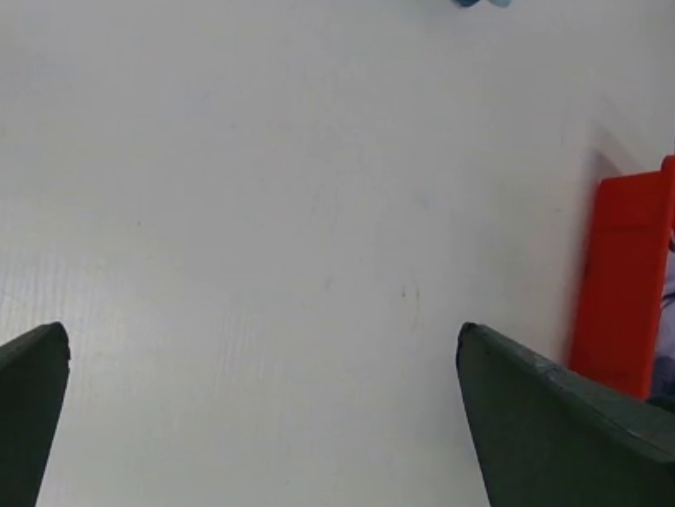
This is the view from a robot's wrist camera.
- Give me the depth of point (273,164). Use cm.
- 38.4 cm
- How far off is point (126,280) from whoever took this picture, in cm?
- 31.7 cm
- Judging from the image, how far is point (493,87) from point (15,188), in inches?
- 16.0 in
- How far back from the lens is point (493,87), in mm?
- 562 mm
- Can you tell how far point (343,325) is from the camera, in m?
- 0.426 m
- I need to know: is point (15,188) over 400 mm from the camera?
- no
